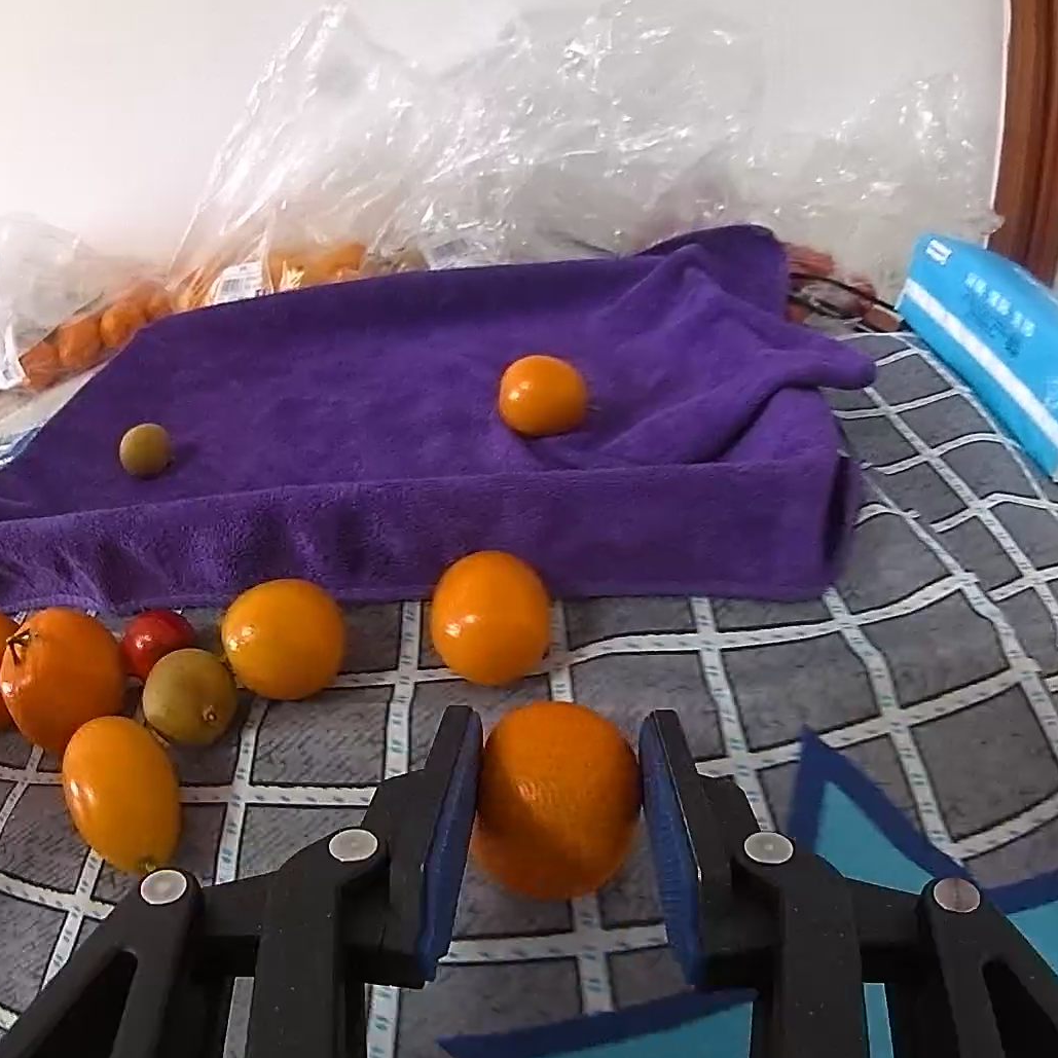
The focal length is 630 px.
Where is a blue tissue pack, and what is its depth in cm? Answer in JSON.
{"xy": [1033, 360], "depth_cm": 21.1}
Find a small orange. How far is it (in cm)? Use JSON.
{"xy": [543, 394], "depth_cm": 22.8}
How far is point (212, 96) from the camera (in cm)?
34.5
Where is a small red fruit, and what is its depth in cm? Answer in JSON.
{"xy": [158, 639], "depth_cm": 15.4}
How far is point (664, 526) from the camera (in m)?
0.17
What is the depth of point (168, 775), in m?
0.13
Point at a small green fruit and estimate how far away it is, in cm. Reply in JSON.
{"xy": [145, 449], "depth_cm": 23.1}
